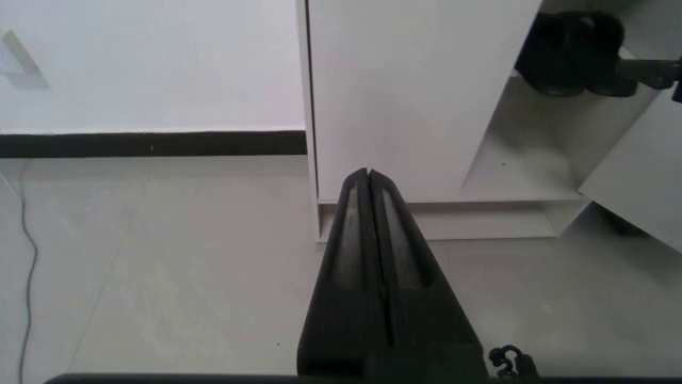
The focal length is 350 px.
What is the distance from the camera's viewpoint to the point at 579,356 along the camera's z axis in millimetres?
628

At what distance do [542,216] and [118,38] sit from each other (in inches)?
38.01

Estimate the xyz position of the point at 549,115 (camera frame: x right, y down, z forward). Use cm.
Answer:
(46.2, -17.5, 74.9)

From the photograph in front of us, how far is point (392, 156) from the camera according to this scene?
0.547m

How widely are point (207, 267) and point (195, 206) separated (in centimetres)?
15.8

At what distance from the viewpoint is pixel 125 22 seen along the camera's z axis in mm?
644

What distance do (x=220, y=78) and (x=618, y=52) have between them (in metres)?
0.701

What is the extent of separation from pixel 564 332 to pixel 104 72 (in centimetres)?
105.0

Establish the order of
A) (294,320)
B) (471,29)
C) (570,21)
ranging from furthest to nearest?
(294,320), (570,21), (471,29)

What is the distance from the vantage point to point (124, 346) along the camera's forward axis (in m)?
0.617

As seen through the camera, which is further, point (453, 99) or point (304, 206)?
point (304, 206)

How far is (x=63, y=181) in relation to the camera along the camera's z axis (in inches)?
32.38

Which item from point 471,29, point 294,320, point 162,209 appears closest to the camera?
point 471,29

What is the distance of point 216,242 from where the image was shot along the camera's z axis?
740 mm

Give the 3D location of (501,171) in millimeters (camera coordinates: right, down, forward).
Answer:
(324, -49, 683)

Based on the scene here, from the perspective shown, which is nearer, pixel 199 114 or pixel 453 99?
pixel 453 99

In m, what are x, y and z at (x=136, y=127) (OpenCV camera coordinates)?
(-0.470, -0.161, 0.811)

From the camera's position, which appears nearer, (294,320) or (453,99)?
(453,99)

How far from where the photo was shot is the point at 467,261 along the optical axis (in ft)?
2.406

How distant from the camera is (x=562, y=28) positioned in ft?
1.707

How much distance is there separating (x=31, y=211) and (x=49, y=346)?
33.2cm

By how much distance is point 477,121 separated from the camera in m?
0.502

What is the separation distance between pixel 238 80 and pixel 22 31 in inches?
15.50
